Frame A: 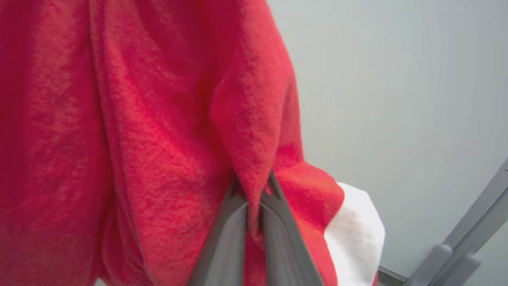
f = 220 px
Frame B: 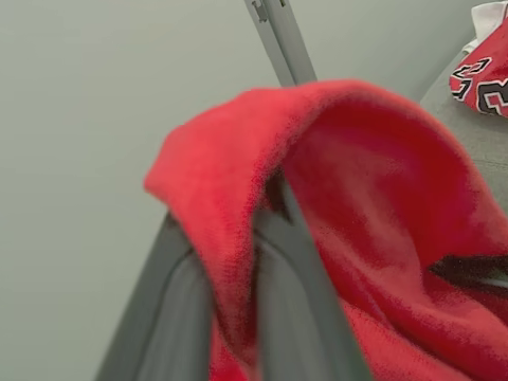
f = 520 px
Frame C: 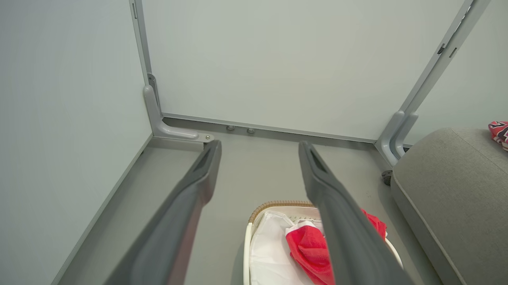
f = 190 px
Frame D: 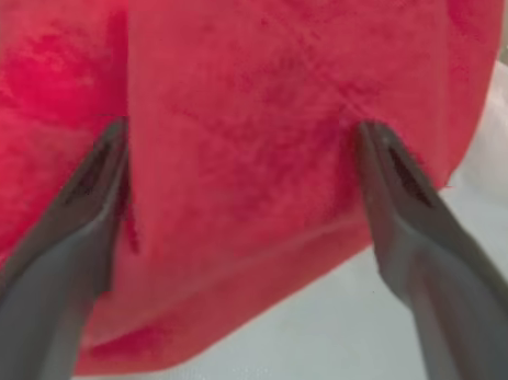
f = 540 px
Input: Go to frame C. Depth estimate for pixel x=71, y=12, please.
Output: That's 29.3 cm.
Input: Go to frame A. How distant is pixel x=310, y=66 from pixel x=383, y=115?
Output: Looks like 22.1 cm.
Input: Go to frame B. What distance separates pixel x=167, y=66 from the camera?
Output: 70.5 cm.
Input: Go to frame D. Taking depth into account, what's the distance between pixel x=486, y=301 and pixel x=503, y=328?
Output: My estimate is 0.4 cm.
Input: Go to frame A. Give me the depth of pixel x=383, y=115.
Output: 55.0 cm, roughly.
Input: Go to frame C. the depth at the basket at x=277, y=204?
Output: About 45.8 cm from the camera.
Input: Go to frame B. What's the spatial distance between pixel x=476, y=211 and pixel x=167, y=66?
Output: About 59.8 cm.
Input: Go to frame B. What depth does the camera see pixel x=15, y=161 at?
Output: About 59.9 cm from the camera.
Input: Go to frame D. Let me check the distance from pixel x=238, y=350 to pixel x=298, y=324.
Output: Estimated: 2.1 cm.
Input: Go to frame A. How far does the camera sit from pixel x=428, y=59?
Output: Looks like 48.0 cm.
